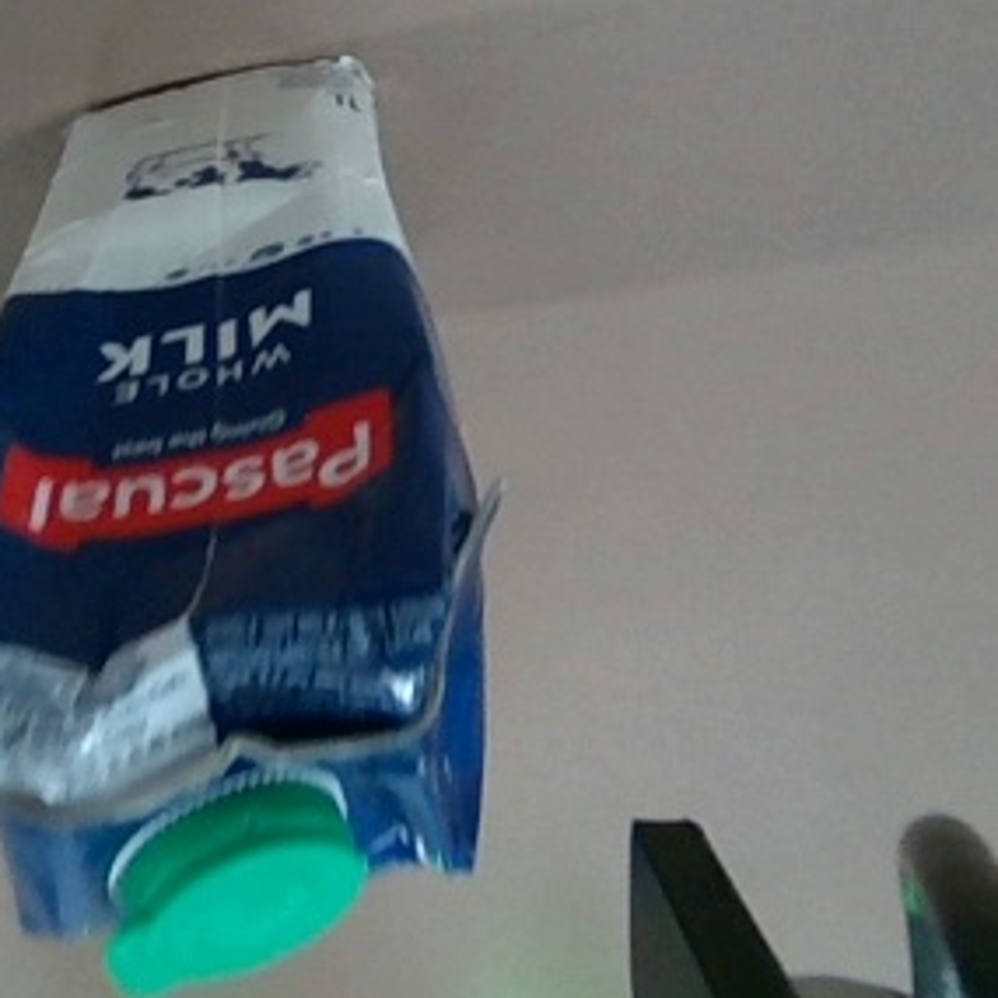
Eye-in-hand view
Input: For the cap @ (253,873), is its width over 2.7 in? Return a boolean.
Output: False
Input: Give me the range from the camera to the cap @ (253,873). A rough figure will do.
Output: 17 cm
